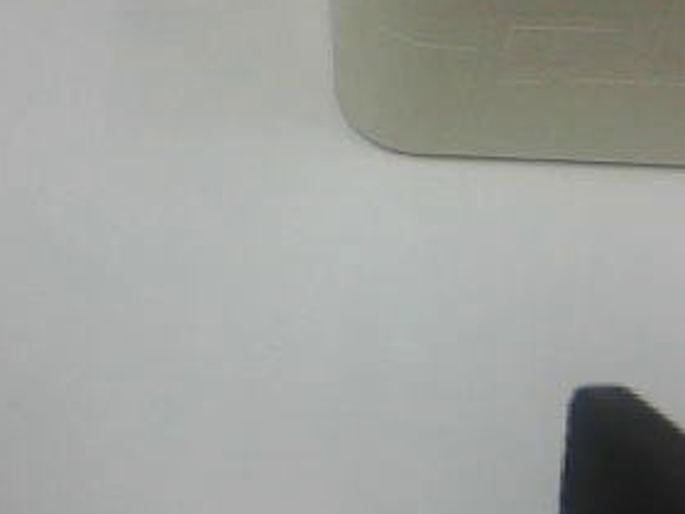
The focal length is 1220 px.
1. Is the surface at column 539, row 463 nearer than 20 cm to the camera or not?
nope
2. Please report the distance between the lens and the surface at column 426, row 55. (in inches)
16.1 in
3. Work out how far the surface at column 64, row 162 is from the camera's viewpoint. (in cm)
44.4 cm
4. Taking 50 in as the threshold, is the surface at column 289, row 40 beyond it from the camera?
nope
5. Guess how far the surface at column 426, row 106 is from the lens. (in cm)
43.4 cm
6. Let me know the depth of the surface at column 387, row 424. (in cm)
39.9 cm
